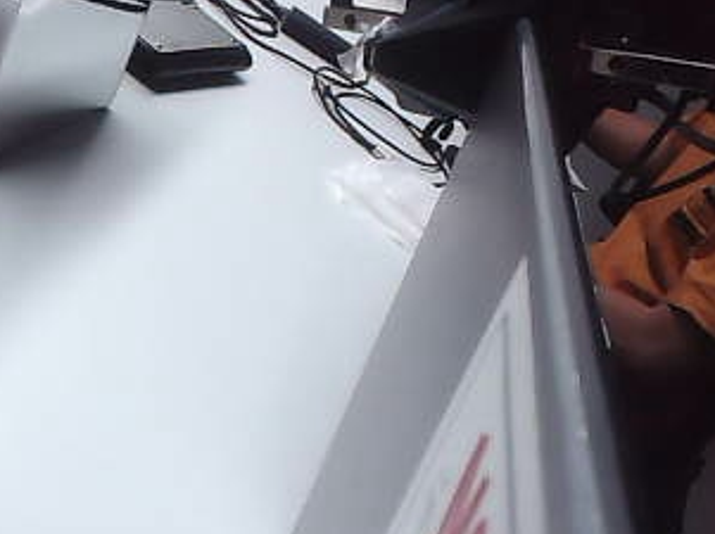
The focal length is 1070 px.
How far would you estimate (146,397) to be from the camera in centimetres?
46.4

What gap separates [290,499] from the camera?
0.468 meters

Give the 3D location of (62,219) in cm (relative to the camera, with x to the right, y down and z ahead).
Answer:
(-15.2, -2.5, 54.6)

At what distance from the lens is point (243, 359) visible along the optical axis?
544 mm

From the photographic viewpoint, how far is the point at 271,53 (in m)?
1.050

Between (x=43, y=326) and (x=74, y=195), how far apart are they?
13.3 cm

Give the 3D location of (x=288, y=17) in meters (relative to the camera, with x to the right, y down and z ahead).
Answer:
(-0.073, -0.264, 1.143)

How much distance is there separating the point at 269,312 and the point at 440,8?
0.826 feet

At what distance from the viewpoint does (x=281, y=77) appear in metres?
1.012

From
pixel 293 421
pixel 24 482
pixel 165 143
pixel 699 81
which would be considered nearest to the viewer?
pixel 24 482

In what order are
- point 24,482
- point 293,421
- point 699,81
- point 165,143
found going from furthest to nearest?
point 165,143 → point 293,421 → point 699,81 → point 24,482

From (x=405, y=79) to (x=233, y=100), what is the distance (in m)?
0.514

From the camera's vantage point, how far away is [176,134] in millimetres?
739

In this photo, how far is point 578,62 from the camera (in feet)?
1.366

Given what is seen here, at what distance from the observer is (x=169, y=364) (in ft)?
1.630

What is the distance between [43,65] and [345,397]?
0.780ft

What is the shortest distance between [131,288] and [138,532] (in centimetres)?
16.9

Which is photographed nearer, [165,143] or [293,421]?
[293,421]

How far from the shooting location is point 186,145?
0.732 metres

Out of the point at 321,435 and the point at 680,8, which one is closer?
the point at 680,8

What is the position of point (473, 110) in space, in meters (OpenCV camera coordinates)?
(0.041, -0.056, 0.391)

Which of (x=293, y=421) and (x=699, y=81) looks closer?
(x=699, y=81)
